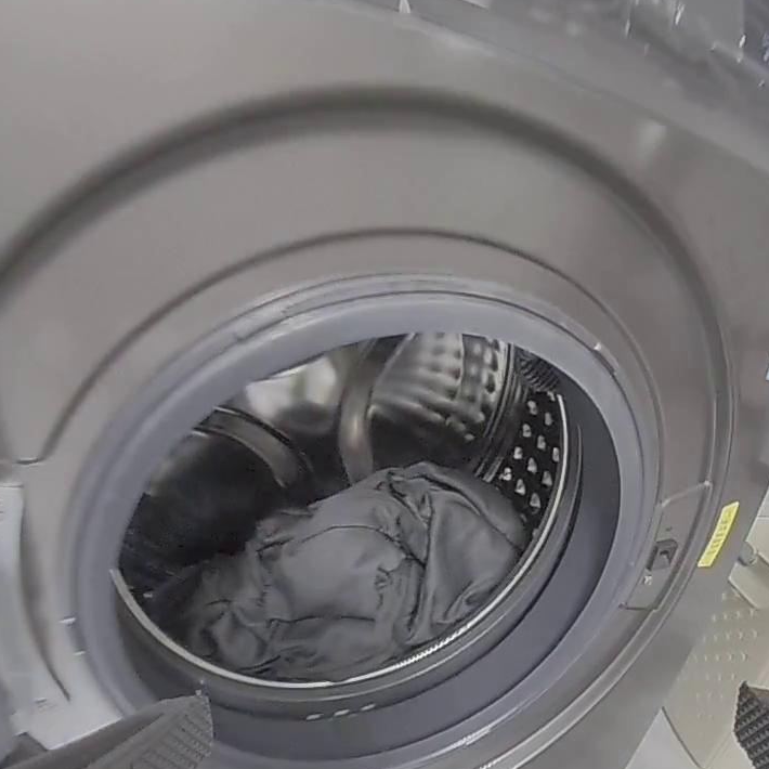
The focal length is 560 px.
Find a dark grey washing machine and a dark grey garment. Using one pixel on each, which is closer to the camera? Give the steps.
Dark grey washing machine: at (235, 105), depth ≈ 16.3 cm
Dark grey garment: at (357, 578), depth ≈ 41.7 cm
Compare the depths: 16.3 < 41.7
Closer: dark grey washing machine
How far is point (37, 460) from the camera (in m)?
0.187
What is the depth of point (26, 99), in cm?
13.3
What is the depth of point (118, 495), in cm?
20.2
